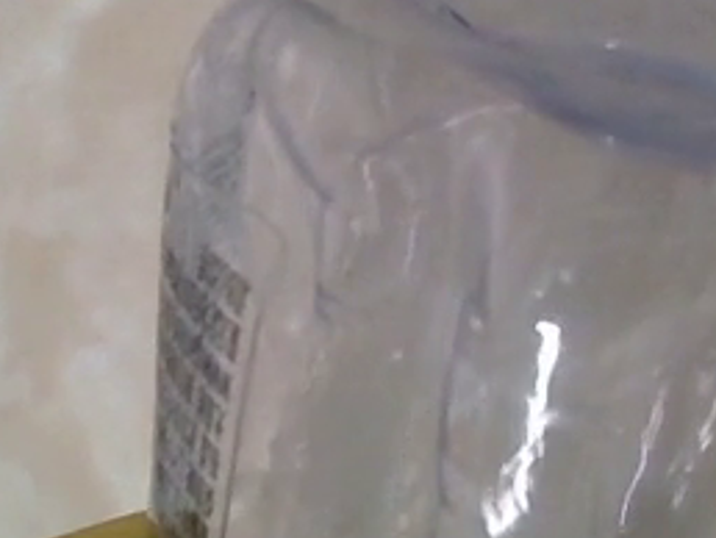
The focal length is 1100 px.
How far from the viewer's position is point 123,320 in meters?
0.22

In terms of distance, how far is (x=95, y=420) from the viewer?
0.23 m

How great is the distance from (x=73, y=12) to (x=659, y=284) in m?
0.14

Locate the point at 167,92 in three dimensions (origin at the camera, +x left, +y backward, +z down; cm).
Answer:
(3.5, -20.3, -3.3)

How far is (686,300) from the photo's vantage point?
5.23 inches

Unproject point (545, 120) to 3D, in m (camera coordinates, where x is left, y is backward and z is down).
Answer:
(-0.024, -0.138, -0.019)

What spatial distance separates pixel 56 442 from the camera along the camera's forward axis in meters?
0.24

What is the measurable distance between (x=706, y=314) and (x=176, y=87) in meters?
0.11

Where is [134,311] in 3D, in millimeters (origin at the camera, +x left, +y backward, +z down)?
(43, -219, 8)

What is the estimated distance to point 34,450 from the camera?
0.25 m

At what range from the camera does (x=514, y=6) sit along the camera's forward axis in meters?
0.15

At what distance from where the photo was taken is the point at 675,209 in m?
0.13

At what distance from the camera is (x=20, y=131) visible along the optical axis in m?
0.24

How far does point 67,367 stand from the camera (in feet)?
0.78
